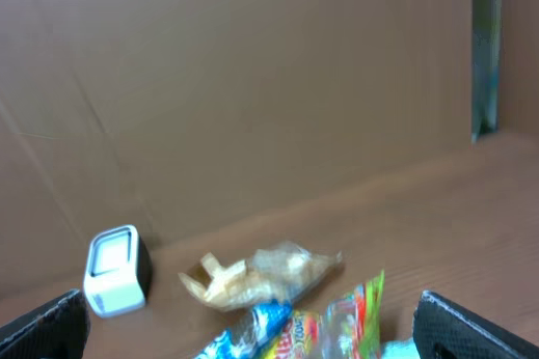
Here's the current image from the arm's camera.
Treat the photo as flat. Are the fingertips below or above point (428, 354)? Above.
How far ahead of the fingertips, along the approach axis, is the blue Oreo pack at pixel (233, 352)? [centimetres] 19.6 centimetres forward.
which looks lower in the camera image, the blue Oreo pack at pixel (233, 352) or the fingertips The blue Oreo pack at pixel (233, 352).
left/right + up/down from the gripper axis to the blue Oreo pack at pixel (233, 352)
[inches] 0.8 inches left, then 10.2 inches down.
